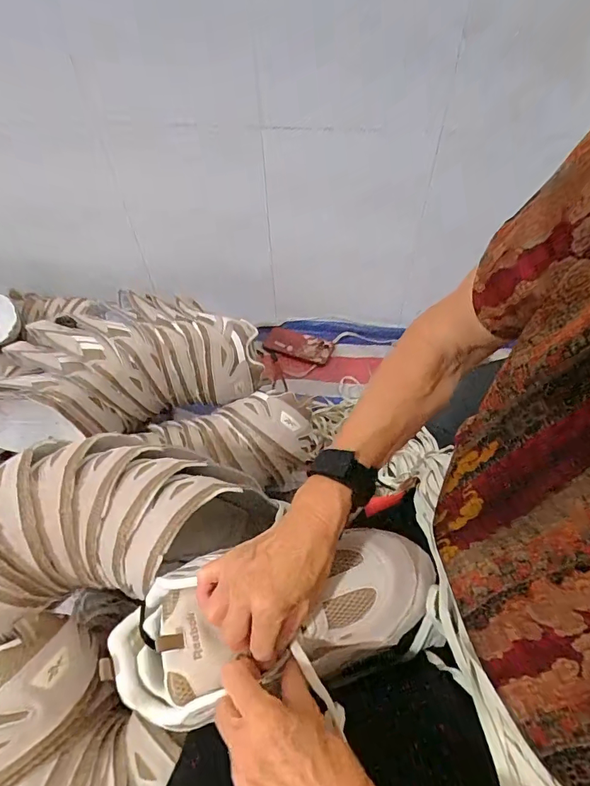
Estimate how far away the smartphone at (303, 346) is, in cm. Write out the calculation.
Edge pixels: (265, 337), (330, 357)
True span across the line of sight ≈ 16.5 cm
Span in pixels = sqrt((330 - 265)^2 + (357 - 337)^2) = 68 px
Focal length ≈ 420 px
Depth = focal length * true span / span in pixels = 420 * 16.5 / 68 = 101.9 cm
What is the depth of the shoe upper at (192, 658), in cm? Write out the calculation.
Edge pixels: (108, 641), (435, 582)
True span across the line of sight ≈ 28.4 cm
Span in pixels = sqrt((435 - 108)^2 + (641 - 582)^2) = 332 px
Depth = focal length * true span / span in pixels = 420 * 28.4 / 332 = 35.9 cm
